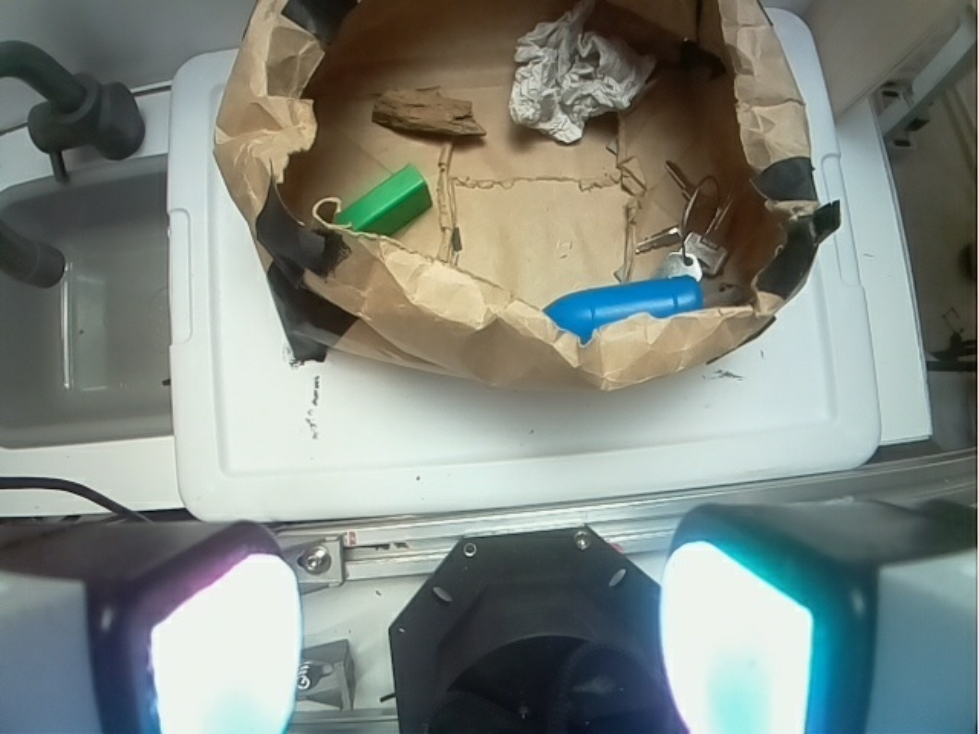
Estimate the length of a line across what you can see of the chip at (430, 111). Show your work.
Physical span ≈ 6.0 cm
Endpoints: (374, 106), (473, 115)
Span in the image = sqrt((473 - 374)^2 + (115 - 106)^2) = 99 px
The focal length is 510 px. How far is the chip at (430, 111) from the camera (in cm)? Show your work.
Depth = focal length * physical span / span in the image = 510 * 6.0 / 99 = 30.9 cm
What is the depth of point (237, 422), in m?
0.301
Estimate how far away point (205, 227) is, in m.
0.310
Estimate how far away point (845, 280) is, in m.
0.300
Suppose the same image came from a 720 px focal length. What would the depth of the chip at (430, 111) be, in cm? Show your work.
Depth = focal length * physical span / span in the image = 720 * 6.0 / 99 = 43.6 cm
